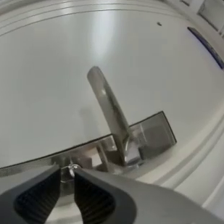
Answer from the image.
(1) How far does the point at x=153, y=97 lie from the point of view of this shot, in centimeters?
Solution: 24.7 cm
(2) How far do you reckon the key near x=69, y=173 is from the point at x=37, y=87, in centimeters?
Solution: 17.1 cm
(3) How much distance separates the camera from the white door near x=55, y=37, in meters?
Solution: 0.237 m
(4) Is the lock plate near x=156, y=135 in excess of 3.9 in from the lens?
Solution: yep
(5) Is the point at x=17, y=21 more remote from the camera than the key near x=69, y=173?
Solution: yep
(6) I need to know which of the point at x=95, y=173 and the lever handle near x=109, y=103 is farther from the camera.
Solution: the lever handle near x=109, y=103
